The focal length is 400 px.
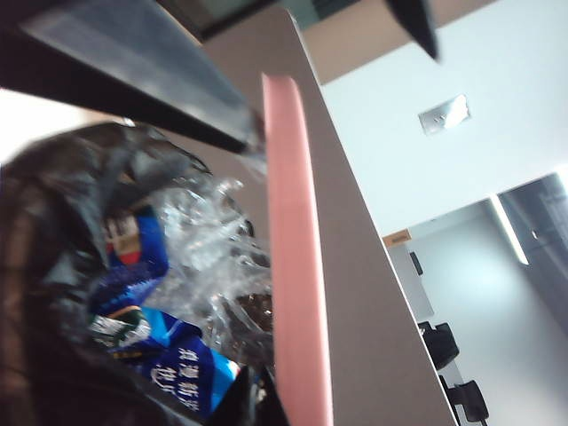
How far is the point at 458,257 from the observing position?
5458mm

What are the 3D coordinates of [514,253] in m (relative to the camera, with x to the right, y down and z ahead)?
(2.938, 0.543, 5.295)

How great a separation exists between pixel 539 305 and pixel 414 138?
4.226m

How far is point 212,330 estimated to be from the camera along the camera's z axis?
0.258 meters

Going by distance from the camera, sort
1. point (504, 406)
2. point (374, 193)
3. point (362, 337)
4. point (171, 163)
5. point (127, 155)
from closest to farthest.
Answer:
point (127, 155), point (171, 163), point (362, 337), point (374, 193), point (504, 406)

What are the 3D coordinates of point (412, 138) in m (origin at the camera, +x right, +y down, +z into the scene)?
(0.585, -0.351, 1.921)

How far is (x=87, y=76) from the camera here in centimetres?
10.4

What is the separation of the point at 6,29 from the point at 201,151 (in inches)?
22.66

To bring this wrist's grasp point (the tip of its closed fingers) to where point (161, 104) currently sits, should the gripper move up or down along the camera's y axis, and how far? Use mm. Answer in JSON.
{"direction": "up", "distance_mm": 67}

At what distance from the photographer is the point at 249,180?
0.631 meters

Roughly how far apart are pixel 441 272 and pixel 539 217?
1343mm

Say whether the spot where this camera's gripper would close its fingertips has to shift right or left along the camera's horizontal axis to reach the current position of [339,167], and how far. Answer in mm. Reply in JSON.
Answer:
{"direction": "right", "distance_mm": 83}

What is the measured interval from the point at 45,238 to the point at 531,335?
5837 mm

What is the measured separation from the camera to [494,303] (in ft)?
16.845

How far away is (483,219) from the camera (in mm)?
5546

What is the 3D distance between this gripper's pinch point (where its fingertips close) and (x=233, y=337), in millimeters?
161

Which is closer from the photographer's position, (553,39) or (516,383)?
(553,39)

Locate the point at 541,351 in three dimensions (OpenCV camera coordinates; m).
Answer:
(3.010, 1.659, 4.820)

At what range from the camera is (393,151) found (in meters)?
1.958

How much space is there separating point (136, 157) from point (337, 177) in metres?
0.401

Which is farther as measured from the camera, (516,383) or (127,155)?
(516,383)

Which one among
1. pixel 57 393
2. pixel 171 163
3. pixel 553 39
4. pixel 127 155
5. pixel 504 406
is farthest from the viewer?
pixel 504 406

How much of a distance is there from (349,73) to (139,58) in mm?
1764

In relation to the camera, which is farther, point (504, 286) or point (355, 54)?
point (504, 286)

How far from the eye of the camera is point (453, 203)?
2124 millimetres

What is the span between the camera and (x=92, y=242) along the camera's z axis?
0.527 ft

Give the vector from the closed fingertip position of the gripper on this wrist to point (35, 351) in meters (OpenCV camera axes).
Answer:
(-0.064, 0.003, 0.020)
